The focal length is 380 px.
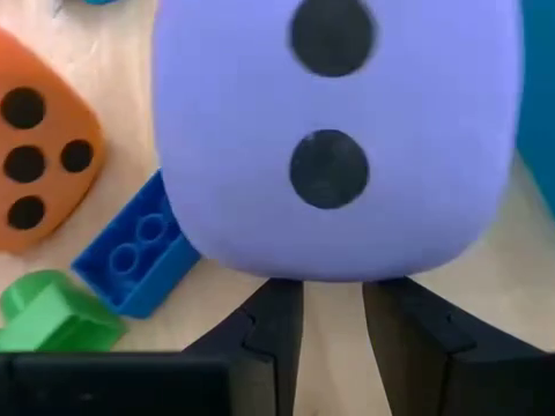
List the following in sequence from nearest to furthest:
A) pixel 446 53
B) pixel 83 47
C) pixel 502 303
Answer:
pixel 446 53 → pixel 502 303 → pixel 83 47

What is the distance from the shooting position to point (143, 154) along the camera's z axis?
0.684 feet

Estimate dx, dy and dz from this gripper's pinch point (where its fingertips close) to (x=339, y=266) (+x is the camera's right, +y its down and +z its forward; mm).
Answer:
(-2, -7, -28)

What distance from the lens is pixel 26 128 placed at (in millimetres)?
151

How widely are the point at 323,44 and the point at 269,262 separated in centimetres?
4.6

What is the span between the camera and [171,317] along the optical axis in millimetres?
164

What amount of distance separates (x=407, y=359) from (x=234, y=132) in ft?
0.18

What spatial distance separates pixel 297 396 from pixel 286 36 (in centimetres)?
12.5

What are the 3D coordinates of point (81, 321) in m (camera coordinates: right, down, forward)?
(-0.072, 0.042, 0.139)

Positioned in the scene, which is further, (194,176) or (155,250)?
(155,250)

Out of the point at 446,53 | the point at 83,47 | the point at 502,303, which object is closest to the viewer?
the point at 446,53

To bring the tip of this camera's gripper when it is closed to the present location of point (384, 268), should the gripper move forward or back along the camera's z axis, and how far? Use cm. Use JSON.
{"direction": "back", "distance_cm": 2.8}

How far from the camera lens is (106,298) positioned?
0.483 ft

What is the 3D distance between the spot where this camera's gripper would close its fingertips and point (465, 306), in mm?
70

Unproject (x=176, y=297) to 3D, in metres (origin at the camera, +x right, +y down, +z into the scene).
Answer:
(-0.045, 0.040, 0.167)

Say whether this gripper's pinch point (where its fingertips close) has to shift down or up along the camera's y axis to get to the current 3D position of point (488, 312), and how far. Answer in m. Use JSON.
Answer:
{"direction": "down", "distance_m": 0.021}

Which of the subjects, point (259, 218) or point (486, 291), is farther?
point (486, 291)

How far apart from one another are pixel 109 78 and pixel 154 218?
135 mm

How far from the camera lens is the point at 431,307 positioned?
71 millimetres

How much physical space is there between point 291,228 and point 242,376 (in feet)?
0.14

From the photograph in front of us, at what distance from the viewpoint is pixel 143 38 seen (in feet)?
0.83

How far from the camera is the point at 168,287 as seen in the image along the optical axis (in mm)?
161

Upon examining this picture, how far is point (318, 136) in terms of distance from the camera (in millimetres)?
75

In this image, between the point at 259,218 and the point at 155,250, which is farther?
the point at 155,250

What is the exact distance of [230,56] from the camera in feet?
0.24

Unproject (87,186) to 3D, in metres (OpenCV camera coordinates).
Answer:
(-0.093, -0.011, 0.187)

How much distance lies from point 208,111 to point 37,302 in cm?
11.4
